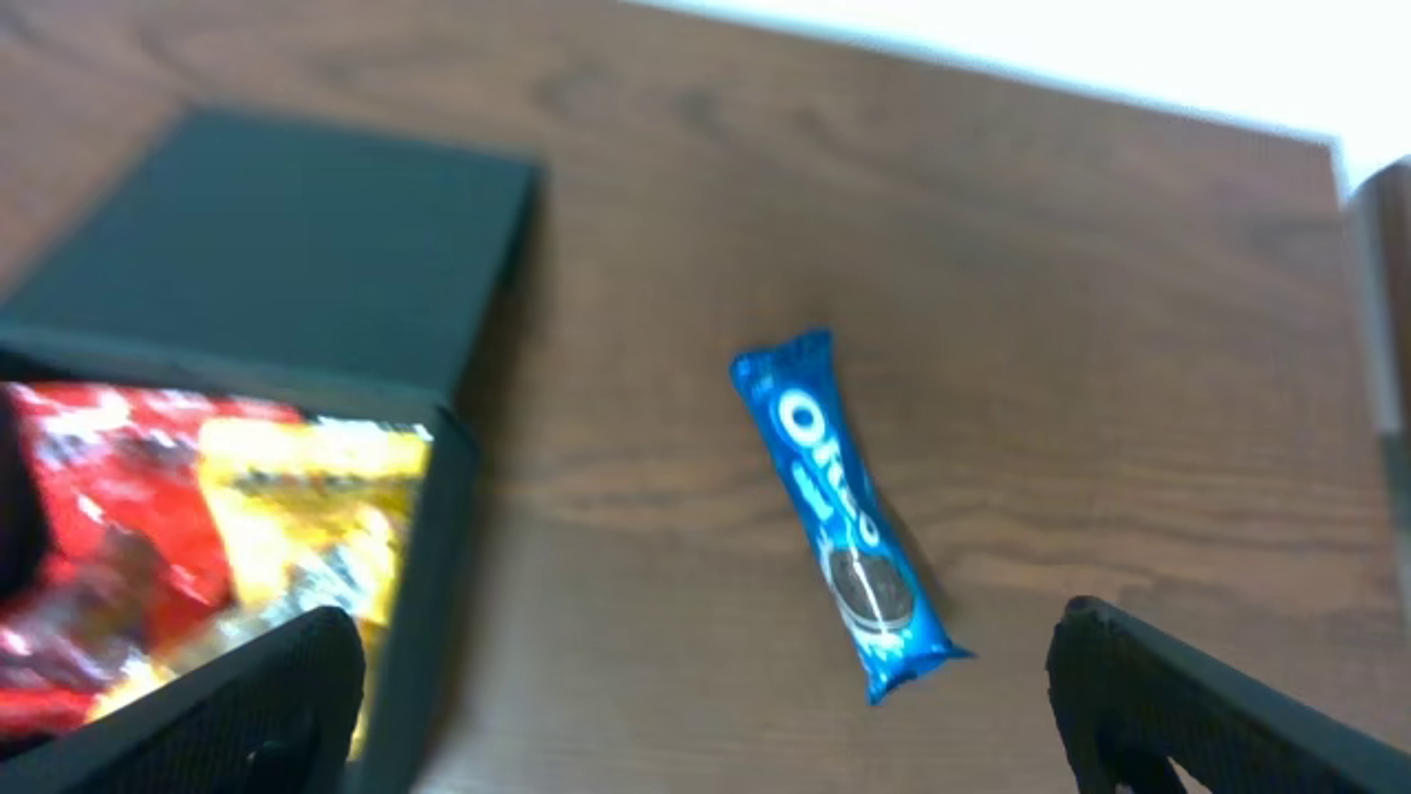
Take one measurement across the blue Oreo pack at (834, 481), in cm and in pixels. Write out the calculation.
Actual size: about 17.4 cm
Opposite edges: (776, 347), (919, 677)
Size in pixels = sqrt((919 - 776)^2 + (677 - 347)^2) = 360 px
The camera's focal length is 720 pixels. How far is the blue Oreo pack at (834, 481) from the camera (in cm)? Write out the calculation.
Distance from the camera = focal length * actual size / size in pixels = 720 * 17.4 / 360 = 34.8 cm
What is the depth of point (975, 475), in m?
0.402
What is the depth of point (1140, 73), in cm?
50.2
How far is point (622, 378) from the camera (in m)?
0.397
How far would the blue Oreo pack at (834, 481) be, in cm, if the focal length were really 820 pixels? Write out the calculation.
Distance from the camera = focal length * actual size / size in pixels = 820 * 17.4 / 360 = 39.6 cm
